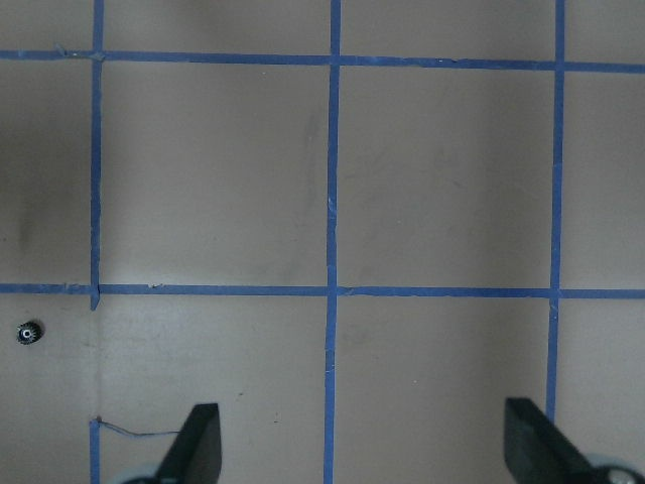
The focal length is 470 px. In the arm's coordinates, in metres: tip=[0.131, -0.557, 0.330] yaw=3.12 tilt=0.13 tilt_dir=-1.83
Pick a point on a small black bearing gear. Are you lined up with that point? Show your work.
Small black bearing gear: at (30, 332)
Where the gripper would land: (328, 302)
Error right in the picture ≈ -0.307 m
Error up in the picture ≈ -0.023 m
Picture right, in the arm's axes = (cos(yaw), sin(yaw)) = (cos(3.12), sin(3.12)) = (-1.000, 0.022)
Picture up, in the arm's axes = (-sin(yaw), cos(yaw)) = (-0.022, -1.000)
Move = error right × picture right + error up × picture up = -0.307 × (-1.000, 0.022) + (-0.023) × (-0.022, -1.000) = (0.308, 0.016) m
Target = tip + move = (0.131, -0.557) + (0.308, 0.016) = (0.439, -0.541) m
Length of the move = √(0.308² + 0.016²) = 0.308 m
Lined up (within 0.02 m)? 0.308 ≥ 0.02, so no
